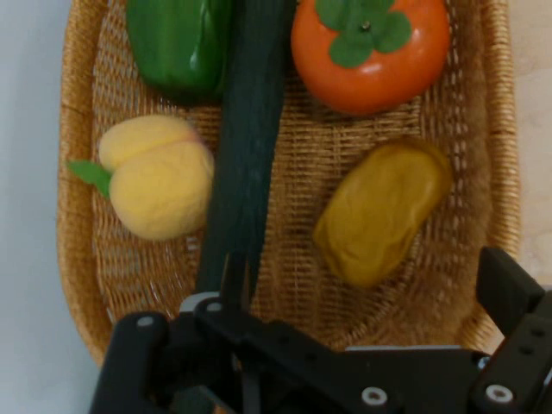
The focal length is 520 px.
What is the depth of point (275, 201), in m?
0.361
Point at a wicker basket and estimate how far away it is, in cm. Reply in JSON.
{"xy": [82, 285], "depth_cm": 32.8}
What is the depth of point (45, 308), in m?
0.409
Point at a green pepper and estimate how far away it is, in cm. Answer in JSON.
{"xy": [177, 44], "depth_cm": 32.8}
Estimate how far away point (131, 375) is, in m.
0.108
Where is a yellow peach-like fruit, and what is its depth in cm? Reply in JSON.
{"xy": [159, 181], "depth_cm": 30.9}
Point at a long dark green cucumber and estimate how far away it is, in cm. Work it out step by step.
Location: (246, 165)
Edge pixels: (218, 147), (273, 155)
Size in the image = sqrt((273 - 218)^2 + (155 - 147)^2) = 56 px
Actual size ≈ 3.4 cm
Depth = focal length * actual size / size in the image = 520 * 3.4 / 56 = 31.6 cm
